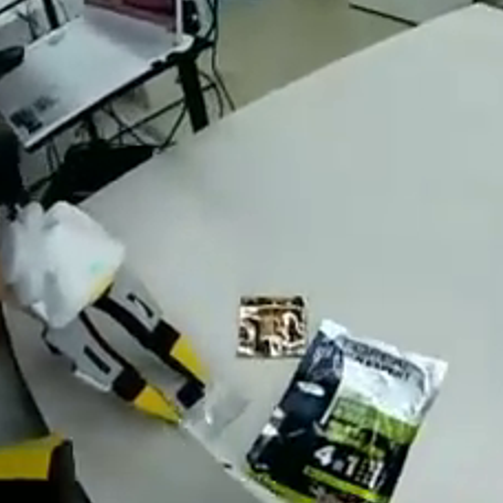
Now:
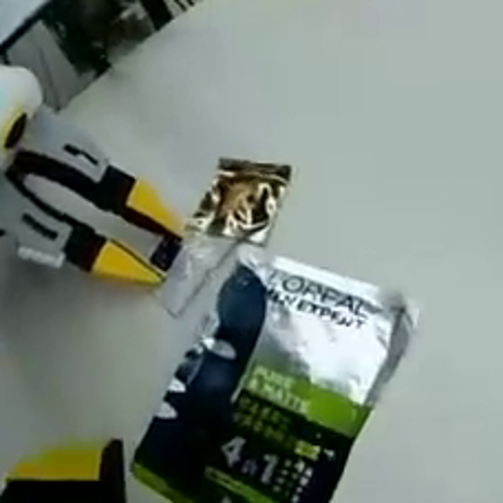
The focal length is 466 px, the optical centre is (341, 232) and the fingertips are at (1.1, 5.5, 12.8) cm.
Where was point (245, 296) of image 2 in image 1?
[325, 356]
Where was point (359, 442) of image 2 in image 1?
[411, 451]
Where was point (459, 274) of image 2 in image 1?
[467, 352]
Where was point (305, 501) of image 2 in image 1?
[378, 486]
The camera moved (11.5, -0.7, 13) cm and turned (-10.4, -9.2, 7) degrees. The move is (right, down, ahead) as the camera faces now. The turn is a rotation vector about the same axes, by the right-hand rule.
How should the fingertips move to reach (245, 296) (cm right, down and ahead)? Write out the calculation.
Match in image 1: (325, 356)
Lens distortion: small
Corrected for the turn = (325, 356) rotated by (10.4, 9.2, -7) degrees = (409, 266)
Parallax in x = 409 - 245 = 164 px
Pixels from centre = 409 - 341 = 68 px
Depth = (focal length · move right - pixels from centre · move ahead) / parallax = (466 · 11.5 - 68 · 13) / 164 = (5359 - 884) / 164 = 4475 / 164 = 27.3 cm
Right of the camera = (x - centre x) · depth / focal length = (245 - 341) · 27.3 / 466 = -5.6 cm
Down from the camera = (y - centre y) · depth / focal length = (296 - 232) · 27.3 / 466 = 3.7 cm
Offset = (right, down, depth) - fingertips = (-5.6, 3.7, 27.3) - (1.1, 5.5, 12.8) = (-6.7, -1.8, 14.5) cm
Is that point where the fingertips would close? no
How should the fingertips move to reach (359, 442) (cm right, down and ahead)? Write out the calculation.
Match in image 1: (411, 451)
Lens distortion: too large to triangulate
Estimated depth ≈ 20.9 cm
Right of the camera ≈ 0.8 cm
Down from the camera ≈ 10.2 cm
Offset = (right, down, depth) - fingertips = (0.8, 10.2, 20.9) - (1.1, 5.5, 12.8) = (-0.3, 4.7, 8.1) cm
Is that point where the fingertips would close? no
